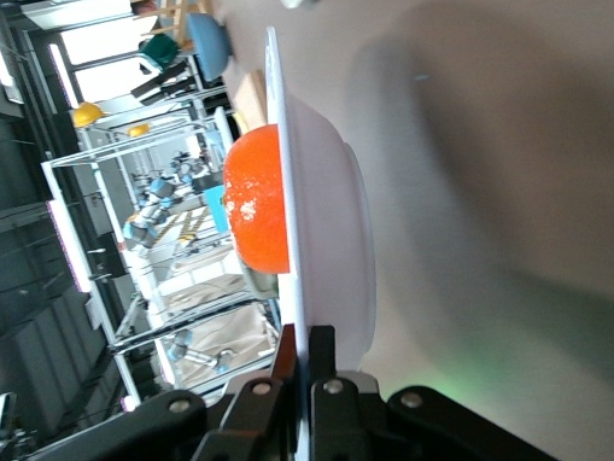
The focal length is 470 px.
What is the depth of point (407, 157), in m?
0.27
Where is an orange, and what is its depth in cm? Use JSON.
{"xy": [253, 213], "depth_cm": 19.9}
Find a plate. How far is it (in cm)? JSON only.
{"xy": [325, 238], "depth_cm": 16.5}
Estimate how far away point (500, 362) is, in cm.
23.7
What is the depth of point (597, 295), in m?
0.16
